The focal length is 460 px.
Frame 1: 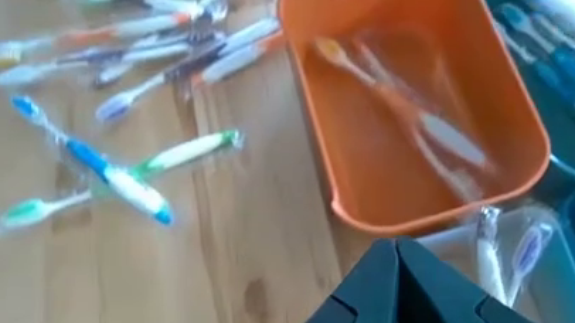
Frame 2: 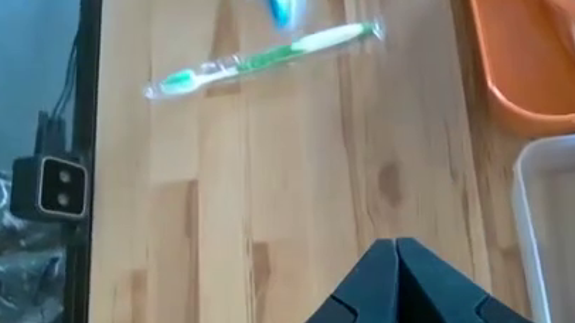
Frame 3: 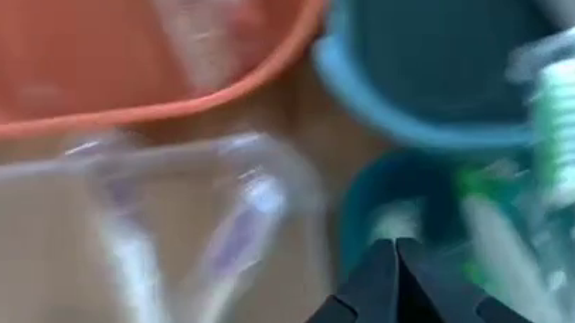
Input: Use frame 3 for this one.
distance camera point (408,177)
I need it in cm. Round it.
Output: Approximately 14 cm
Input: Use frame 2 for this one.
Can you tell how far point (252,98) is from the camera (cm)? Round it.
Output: Approximately 40 cm
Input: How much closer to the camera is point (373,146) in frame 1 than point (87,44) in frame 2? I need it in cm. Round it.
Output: 9 cm
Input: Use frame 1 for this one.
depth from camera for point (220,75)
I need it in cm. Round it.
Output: Approximately 41 cm
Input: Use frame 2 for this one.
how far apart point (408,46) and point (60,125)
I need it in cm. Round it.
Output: Approximately 29 cm
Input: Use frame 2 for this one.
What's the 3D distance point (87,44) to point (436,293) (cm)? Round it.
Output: Approximately 45 cm
